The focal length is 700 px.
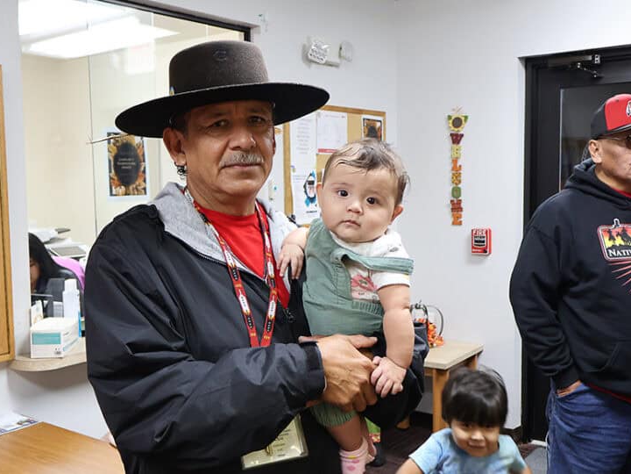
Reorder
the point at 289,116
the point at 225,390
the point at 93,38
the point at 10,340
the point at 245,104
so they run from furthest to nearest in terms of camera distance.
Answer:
the point at 93,38 > the point at 10,340 > the point at 289,116 > the point at 245,104 > the point at 225,390

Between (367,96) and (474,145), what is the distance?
712mm

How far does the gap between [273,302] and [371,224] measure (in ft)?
0.84

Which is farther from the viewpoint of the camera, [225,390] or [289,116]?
[289,116]

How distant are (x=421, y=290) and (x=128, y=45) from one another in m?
2.42

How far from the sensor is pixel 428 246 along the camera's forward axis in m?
4.47

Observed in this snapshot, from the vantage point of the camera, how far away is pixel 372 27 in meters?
4.33

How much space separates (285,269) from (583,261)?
1.45m

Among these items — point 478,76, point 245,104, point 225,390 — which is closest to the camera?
point 225,390

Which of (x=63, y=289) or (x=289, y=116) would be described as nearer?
(x=289, y=116)

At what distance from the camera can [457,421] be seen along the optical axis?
1631mm

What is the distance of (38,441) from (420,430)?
2719 mm

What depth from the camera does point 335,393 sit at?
1258 mm

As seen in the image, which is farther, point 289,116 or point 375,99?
point 375,99

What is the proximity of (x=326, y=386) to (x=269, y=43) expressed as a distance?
2664mm

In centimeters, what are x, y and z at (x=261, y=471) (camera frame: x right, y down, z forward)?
(-10, 44, 132)

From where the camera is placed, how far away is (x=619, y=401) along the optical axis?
247 cm

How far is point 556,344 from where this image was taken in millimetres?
2527

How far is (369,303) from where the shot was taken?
1449 millimetres

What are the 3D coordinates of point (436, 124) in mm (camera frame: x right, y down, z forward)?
(753, -705, 4391)

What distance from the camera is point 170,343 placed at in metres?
1.21

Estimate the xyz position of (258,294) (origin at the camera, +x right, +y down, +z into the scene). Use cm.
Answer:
(-11, 12, 139)

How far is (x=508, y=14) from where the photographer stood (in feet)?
13.4
